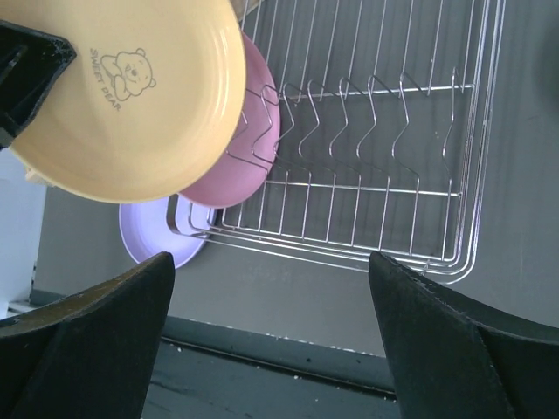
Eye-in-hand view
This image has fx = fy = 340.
Which horizontal direction in the frame leads the dish rack seen at (385, 82) to the pink plate seen at (241, 170)? Answer: Left.
Moving the gripper left: does that take it toward the orange-tan plate seen at (138, 117)? Reply YES or NO. Answer: YES.
The dish rack seen at (385, 82) remains still. In the picture, must the pink plate seen at (241, 170) travel down or up to get to it? Answer: Up.
In this wrist-camera image, is the orange-tan plate seen at (138, 117) farther from the camera than the pink plate seen at (241, 170) or closer to it? Answer: Closer.
